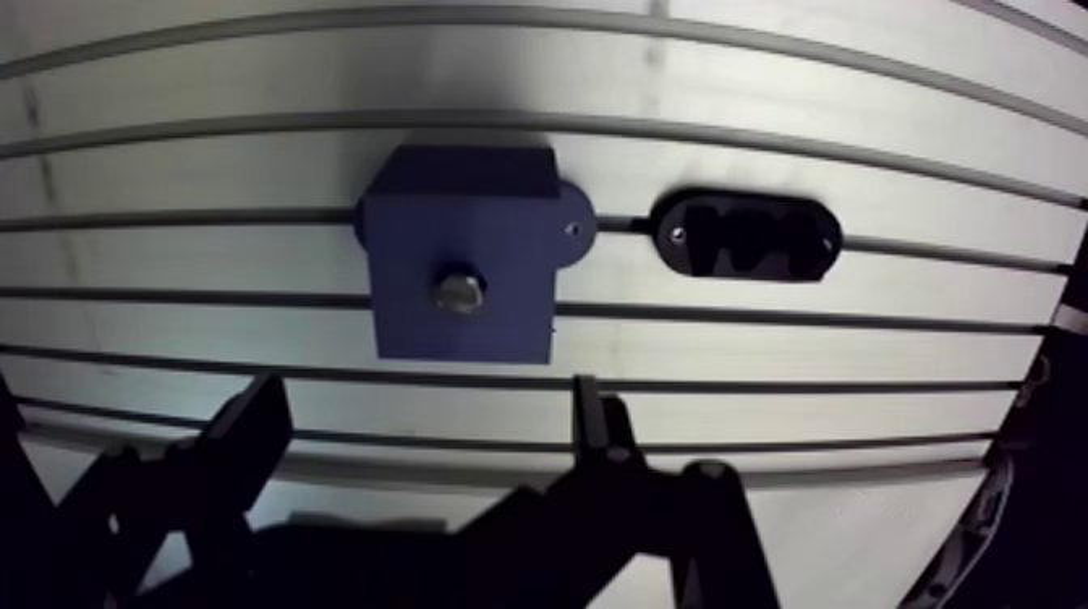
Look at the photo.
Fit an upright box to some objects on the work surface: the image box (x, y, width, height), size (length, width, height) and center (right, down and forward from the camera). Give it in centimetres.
1. black oval plastic part: [649, 188, 193, 94], [10.0, 4.2, 3.4], [10.3, -3.6, 29.2] cm

